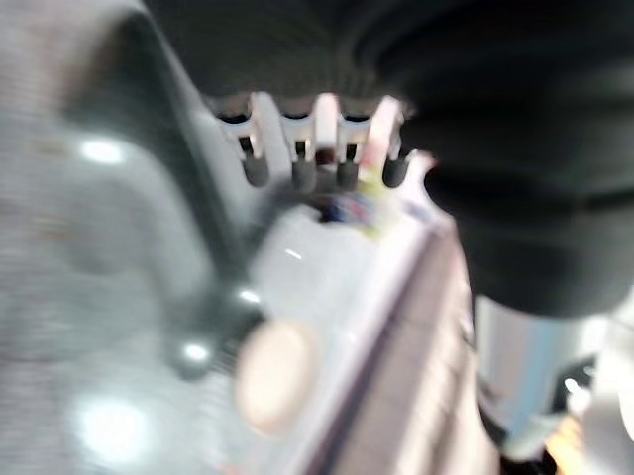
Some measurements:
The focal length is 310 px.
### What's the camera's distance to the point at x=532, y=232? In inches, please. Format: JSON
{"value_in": 2.4}

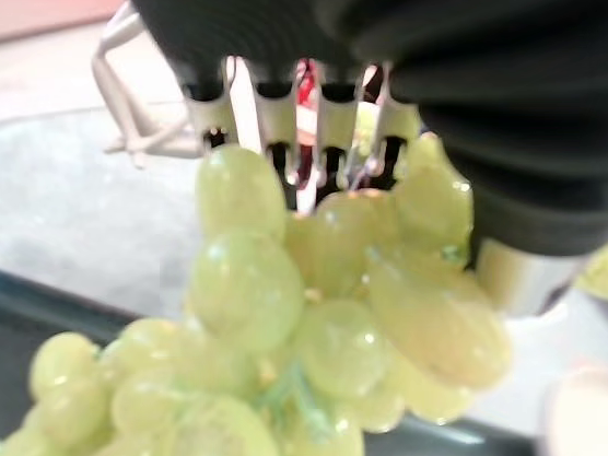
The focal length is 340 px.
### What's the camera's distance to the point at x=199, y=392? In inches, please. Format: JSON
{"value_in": 2.6}

